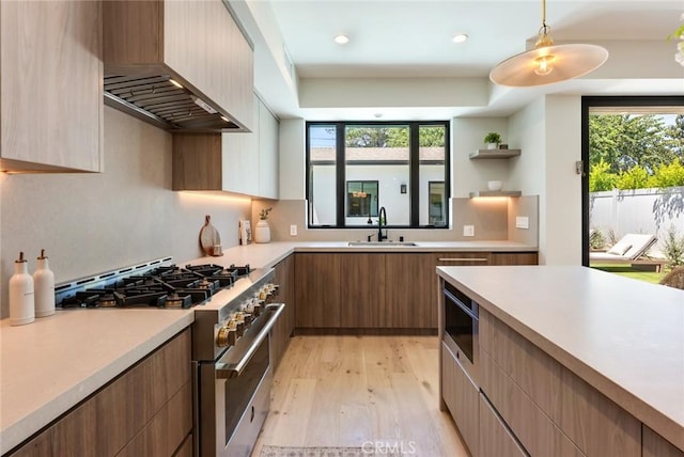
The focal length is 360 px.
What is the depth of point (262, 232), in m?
3.799
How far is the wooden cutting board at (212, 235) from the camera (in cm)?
265.4
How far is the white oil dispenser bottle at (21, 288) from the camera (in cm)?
106.2
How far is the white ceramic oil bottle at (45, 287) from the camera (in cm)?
114.6
